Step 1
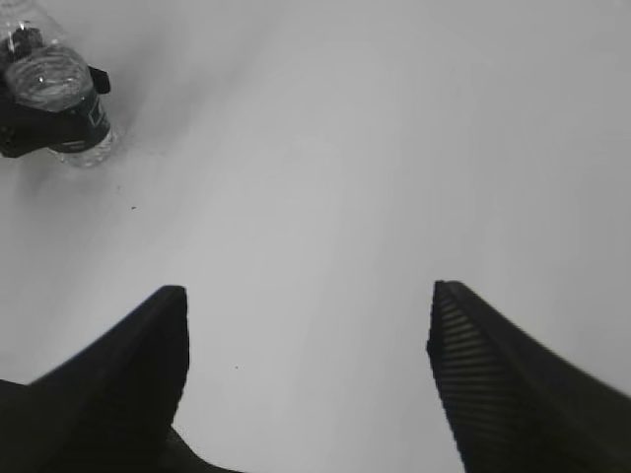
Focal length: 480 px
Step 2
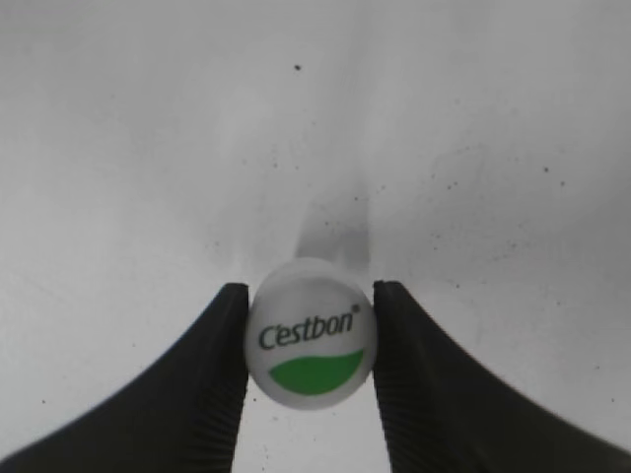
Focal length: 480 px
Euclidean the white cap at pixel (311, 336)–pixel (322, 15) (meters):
0.071
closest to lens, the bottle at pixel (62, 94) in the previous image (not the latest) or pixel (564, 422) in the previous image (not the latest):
pixel (564, 422) in the previous image (not the latest)
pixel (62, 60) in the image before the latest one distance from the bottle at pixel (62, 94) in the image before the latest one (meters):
0.026
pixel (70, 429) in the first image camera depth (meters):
0.065
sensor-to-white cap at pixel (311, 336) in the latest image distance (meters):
0.104
